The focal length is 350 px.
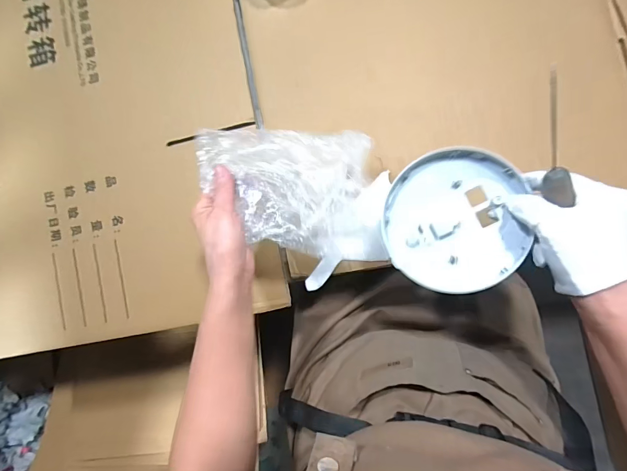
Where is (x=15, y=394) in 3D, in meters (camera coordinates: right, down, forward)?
(-0.877, 0.466, 1.033)

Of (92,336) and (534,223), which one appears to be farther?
(92,336)

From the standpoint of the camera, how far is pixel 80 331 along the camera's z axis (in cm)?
51.6

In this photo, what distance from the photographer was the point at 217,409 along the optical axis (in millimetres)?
326

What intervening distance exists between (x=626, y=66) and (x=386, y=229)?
0.367m

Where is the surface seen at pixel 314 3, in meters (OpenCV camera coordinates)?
(0.001, -0.313, 0.475)

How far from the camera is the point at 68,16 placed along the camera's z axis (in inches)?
20.88

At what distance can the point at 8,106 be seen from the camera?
540mm

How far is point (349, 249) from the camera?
45.3 cm

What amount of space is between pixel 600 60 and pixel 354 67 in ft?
0.993

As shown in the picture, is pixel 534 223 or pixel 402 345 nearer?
pixel 534 223

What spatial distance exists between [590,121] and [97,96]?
670mm

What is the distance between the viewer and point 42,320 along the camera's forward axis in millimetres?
537

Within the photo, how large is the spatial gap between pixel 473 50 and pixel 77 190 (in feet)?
1.941

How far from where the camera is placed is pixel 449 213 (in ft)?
1.167

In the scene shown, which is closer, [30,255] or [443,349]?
[443,349]

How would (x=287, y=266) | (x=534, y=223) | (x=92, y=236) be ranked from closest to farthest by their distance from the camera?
(x=534, y=223) → (x=287, y=266) → (x=92, y=236)

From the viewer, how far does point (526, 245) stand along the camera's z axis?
0.321m

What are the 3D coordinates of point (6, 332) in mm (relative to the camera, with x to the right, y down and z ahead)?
(-483, 152, 551)

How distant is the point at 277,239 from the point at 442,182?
0.583ft

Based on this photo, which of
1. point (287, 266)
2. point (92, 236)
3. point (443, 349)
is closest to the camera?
point (443, 349)

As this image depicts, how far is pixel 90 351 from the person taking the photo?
88.3 cm

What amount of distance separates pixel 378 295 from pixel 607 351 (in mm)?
268
